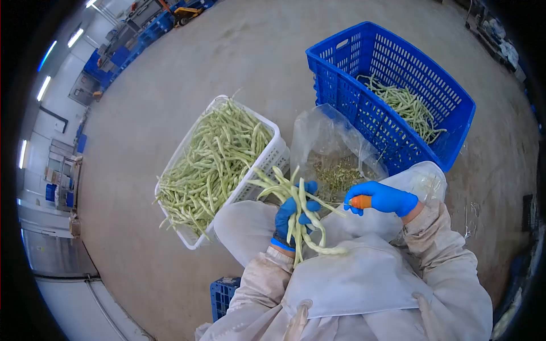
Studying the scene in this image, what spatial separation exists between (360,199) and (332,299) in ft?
0.687

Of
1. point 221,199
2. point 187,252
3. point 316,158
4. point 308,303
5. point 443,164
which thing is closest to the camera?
point 308,303

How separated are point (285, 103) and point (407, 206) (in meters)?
1.047

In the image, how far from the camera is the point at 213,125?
2.166 feet

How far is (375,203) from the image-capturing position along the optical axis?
30.7 centimetres

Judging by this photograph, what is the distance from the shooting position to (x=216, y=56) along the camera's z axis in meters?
1.321

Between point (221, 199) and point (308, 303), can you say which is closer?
point (308, 303)

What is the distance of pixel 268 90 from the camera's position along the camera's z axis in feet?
3.861

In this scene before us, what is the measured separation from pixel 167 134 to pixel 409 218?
6.116ft

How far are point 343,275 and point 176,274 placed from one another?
4.313ft

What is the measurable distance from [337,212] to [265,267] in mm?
192

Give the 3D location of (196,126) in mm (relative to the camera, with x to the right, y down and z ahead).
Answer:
(-410, -246, 713)

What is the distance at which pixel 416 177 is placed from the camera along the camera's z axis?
35.3cm

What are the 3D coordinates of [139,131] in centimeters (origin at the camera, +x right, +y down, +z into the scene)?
(-153.7, -51.0, 132.8)

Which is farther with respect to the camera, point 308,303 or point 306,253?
point 306,253

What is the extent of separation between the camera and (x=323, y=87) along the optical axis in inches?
30.41

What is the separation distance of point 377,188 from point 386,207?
0.138ft

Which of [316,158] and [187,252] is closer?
[316,158]

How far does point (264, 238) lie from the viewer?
1.409 ft

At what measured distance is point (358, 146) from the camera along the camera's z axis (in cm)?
72.5

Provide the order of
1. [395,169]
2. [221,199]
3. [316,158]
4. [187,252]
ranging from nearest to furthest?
[221,199] < [395,169] < [316,158] < [187,252]

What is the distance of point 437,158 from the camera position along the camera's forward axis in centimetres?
37.9

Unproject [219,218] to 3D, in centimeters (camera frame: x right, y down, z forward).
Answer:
(-17.8, 10.5, 45.1)
